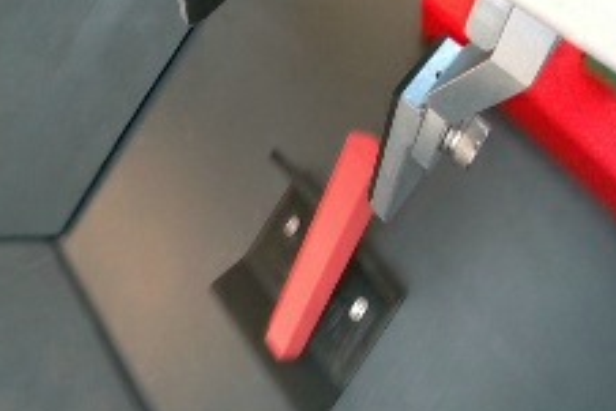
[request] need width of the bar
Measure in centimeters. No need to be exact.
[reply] around 3 centimeters
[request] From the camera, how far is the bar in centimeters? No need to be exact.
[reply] around 28 centimeters
